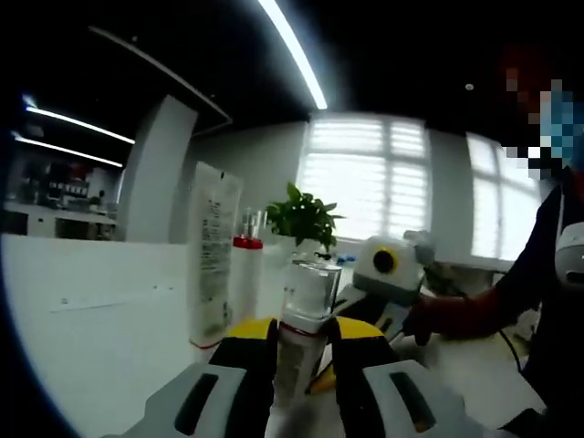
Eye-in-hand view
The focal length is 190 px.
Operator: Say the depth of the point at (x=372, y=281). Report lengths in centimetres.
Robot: 19.3 centimetres.
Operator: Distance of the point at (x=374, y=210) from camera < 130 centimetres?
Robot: No.
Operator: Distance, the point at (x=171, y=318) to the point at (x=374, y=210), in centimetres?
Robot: 230.0 centimetres.
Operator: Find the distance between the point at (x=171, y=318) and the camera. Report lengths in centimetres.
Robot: 21.0 centimetres.
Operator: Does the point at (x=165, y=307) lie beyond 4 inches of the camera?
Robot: Yes.
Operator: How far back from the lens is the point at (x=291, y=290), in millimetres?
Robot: 107 millimetres.
